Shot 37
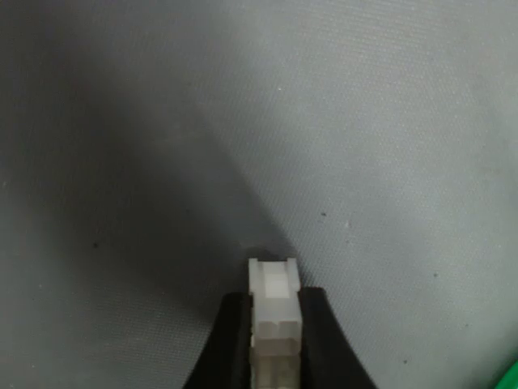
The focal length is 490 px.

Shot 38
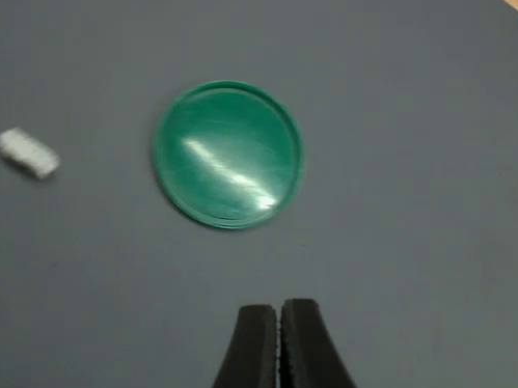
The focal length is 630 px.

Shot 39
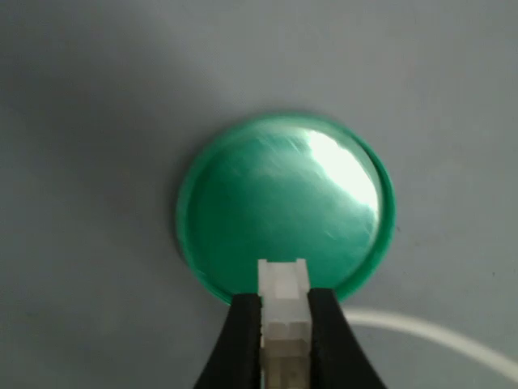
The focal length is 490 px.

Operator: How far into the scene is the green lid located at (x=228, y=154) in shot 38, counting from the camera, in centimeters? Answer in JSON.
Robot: {"answer_cm": 36.8}
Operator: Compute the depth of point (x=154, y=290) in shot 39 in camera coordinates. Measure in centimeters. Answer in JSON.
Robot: {"answer_cm": 21.0}
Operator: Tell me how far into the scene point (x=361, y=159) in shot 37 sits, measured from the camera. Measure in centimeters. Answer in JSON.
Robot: {"answer_cm": 11.5}
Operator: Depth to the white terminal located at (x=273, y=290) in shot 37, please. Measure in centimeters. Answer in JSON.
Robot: {"answer_cm": 11.1}
